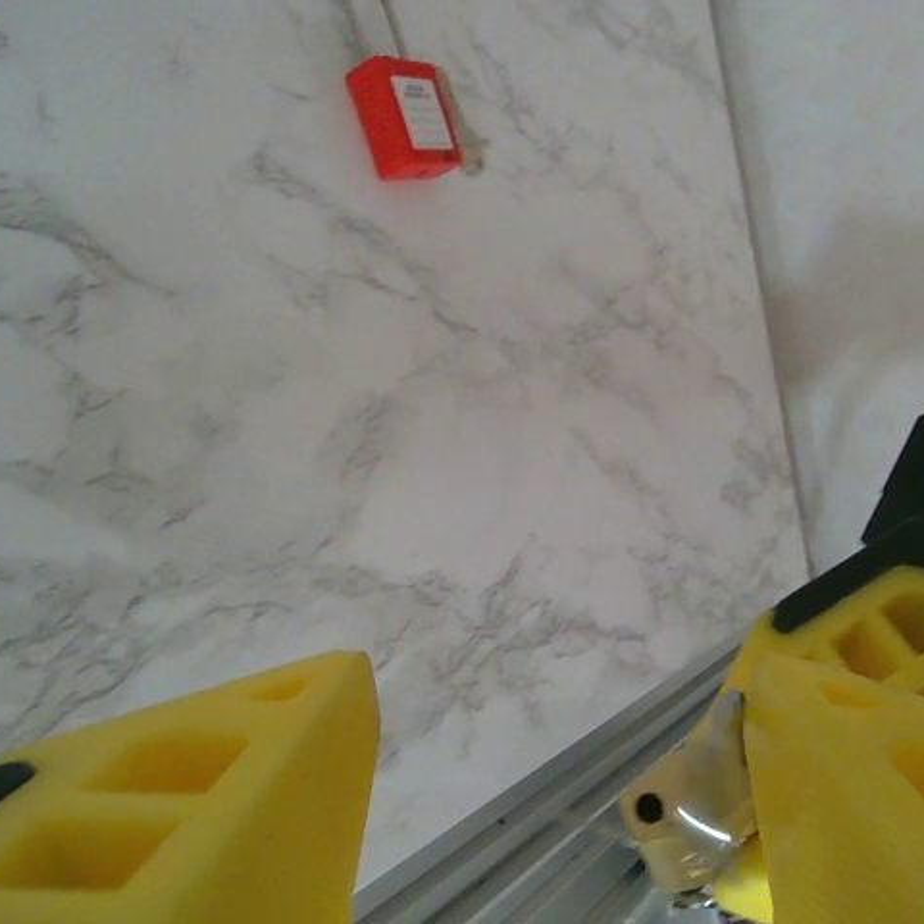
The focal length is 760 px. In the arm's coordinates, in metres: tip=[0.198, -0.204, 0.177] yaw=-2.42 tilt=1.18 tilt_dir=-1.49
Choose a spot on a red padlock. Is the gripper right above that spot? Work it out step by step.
Red padlock: at (403, 114)
Going straight down, the gripper lands at: (8, 689)
Gap right in the picture ~ 0.087 m
Gap up in the picture ~ 0.232 m
Picture right, in the arm's axes = (cos(yaw), sin(yaw)) = (cos(-2.42), sin(-2.42)) = (-0.751, -0.661)
Picture up, in the arm's axes = (-sin(yaw), cos(yaw)) = (0.661, -0.751)
Move = gap right * picture right + gap up * picture up = 0.087 * (-0.751, -0.661) + 0.232 * (0.661, -0.751) = (0.088, -0.232) m
New position = tip + move = (0.198, -0.204) + (0.088, -0.232) = (0.286, -0.436) m
Length of the move = sqrt(0.088**2 + (-0.232)**2) = 0.248 m
Lined up (within 0.02 m)? 0.248 >= 0.02, so no
